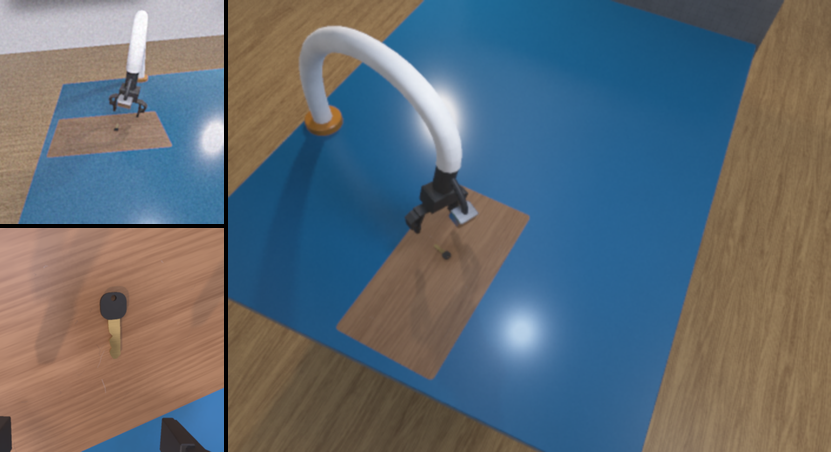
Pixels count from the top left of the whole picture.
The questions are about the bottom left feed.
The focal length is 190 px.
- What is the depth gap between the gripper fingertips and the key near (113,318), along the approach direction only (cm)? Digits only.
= 2.8
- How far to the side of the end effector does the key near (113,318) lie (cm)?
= right by 1.8
